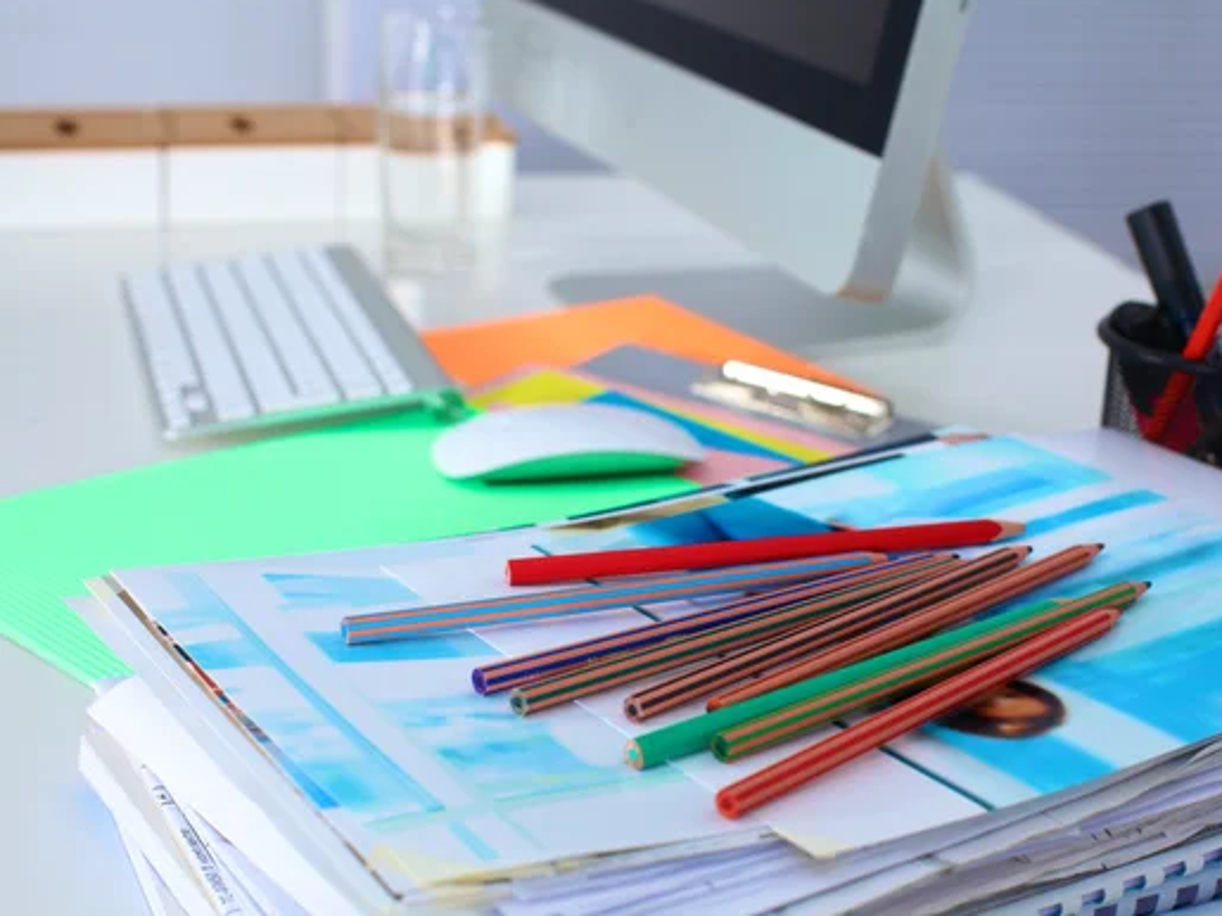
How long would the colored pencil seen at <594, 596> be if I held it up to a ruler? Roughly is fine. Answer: Approximately 168mm.
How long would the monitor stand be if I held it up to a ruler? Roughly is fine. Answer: Approximately 212mm.
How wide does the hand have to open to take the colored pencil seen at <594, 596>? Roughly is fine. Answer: Approximately 7mm.
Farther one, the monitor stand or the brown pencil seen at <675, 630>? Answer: The monitor stand.
